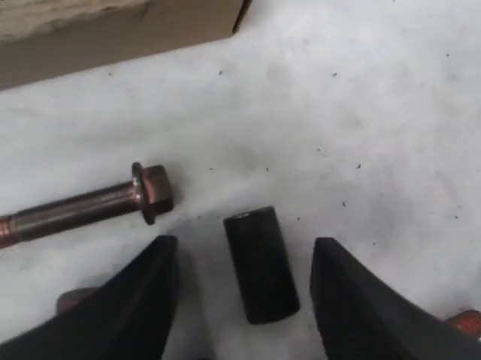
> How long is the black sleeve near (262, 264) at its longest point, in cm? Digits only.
4
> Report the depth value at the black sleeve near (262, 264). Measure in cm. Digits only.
13
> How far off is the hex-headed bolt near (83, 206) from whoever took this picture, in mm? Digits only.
118
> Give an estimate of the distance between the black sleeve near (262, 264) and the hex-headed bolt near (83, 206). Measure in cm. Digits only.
6
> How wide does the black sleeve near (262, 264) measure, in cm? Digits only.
2
